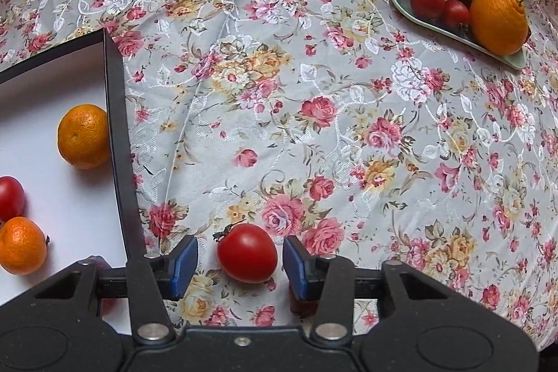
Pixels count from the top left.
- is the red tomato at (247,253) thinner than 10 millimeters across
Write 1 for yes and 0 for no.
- 0
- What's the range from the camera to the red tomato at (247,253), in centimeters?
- 16.1 centimeters.
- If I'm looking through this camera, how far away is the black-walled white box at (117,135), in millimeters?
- Its depth is about 171 millimeters.
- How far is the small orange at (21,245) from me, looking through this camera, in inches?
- Looks like 6.1 inches.
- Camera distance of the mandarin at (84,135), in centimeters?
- The depth is 16.4 centimeters.
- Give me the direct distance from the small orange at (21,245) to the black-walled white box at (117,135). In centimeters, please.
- They're about 10.0 centimeters apart.
